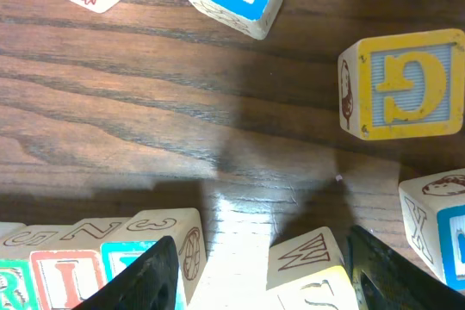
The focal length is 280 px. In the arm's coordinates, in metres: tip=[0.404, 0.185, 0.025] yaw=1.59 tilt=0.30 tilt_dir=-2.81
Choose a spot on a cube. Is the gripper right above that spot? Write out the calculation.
Cube: at (400, 70)
Spot straight below the gripper: (260, 220)
Error right in the picture ≈ 0.043 m
Error up in the picture ≈ 0.060 m
Picture right, in the arm's axes = (cos(yaw), sin(yaw)) = (cos(1.59), sin(1.59)) = (-0.019, 1.000)
Picture up, in the arm's axes = (-sin(yaw), cos(yaw)) = (-1.000, -0.019)
Move = error right × picture right + error up × picture up = 0.043 × (-0.019, 1.000) + 0.060 × (-1.000, -0.019) = (-0.061, 0.042) m
Target = tip + move = (0.404, 0.185) + (-0.061, 0.042) = (0.343, 0.227) m
Distance to move = √((-0.061)² + 0.042²) = 0.074 m
Lined up (within 0.02 m)? 0.074 ≥ 0.02, so no
